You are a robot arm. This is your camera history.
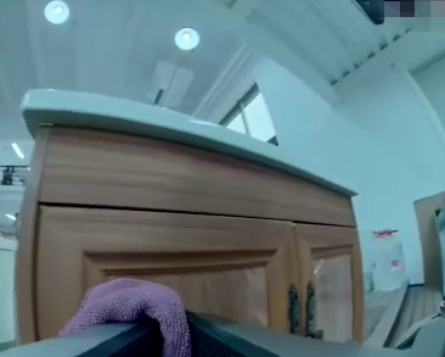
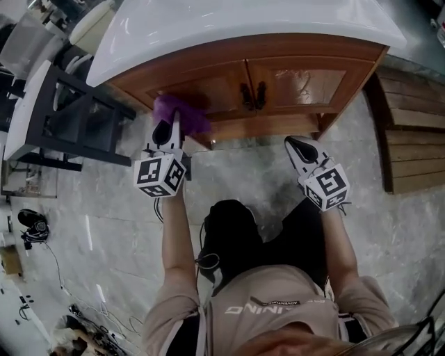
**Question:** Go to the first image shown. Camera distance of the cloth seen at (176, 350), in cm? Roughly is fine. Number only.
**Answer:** 6

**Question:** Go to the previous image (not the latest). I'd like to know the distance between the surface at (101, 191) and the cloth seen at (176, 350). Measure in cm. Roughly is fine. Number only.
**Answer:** 12

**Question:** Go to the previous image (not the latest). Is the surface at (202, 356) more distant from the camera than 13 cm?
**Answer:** Nope.

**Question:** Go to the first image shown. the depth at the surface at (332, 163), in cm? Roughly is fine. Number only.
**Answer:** 282

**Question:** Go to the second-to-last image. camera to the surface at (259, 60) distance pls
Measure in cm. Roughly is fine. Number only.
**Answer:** 443

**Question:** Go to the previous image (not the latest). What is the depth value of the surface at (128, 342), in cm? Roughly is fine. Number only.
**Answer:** 5

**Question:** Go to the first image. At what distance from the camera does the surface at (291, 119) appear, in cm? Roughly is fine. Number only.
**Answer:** 357

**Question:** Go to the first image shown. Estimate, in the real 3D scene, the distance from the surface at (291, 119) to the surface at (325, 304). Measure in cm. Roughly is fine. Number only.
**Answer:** 373

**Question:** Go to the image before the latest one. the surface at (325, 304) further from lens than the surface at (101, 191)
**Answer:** Yep.

